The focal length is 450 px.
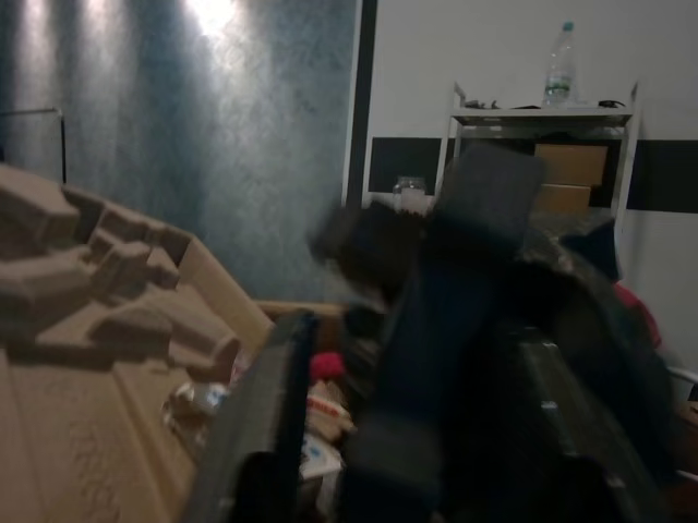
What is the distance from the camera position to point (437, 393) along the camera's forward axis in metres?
0.09

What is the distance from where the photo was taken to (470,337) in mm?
92

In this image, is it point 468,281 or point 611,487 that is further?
point 468,281

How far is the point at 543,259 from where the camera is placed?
10.4 centimetres

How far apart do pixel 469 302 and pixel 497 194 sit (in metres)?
0.03

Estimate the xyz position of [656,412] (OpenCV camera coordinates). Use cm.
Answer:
(6.4, 3.3, 9.4)

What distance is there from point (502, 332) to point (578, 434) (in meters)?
0.03

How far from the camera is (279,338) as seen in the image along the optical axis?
88 mm

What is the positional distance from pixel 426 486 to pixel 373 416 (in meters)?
0.02

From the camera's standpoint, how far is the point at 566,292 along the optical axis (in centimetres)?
10.2

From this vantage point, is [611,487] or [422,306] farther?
[422,306]

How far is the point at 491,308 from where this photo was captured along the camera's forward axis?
0.10 meters

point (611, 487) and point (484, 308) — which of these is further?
point (484, 308)

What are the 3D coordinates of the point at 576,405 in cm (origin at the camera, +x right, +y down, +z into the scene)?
(3.6, 2.4, 7.2)

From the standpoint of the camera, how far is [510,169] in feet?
0.34

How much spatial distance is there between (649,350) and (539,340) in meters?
0.04

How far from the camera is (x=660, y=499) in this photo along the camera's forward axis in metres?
0.06

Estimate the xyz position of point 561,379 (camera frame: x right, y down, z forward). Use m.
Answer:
(0.036, 0.021, 0.076)

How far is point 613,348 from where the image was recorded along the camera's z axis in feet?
0.31

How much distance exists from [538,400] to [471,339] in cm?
2.2

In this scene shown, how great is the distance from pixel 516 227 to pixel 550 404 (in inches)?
1.49
